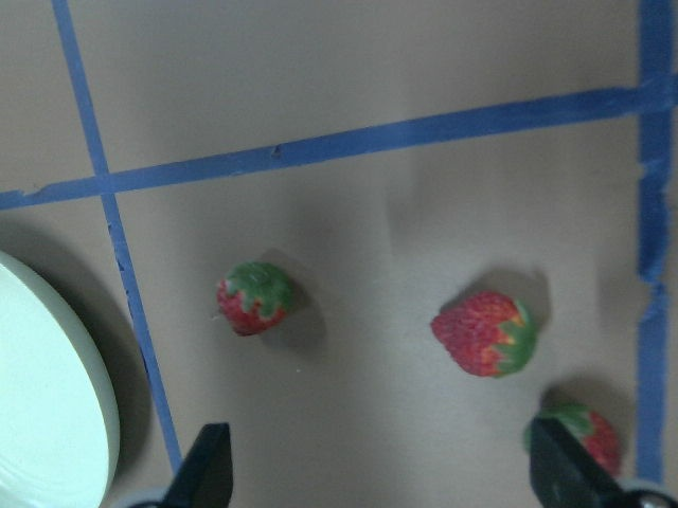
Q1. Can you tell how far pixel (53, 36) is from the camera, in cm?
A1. about 23.5 centimetres

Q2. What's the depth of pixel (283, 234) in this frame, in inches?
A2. about 8.6 inches

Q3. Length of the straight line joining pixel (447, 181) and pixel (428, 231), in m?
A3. about 0.021 metres

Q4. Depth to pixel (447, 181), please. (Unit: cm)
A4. about 18.6 centimetres

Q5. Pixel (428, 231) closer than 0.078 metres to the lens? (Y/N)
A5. N

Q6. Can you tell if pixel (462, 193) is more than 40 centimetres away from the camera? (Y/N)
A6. N

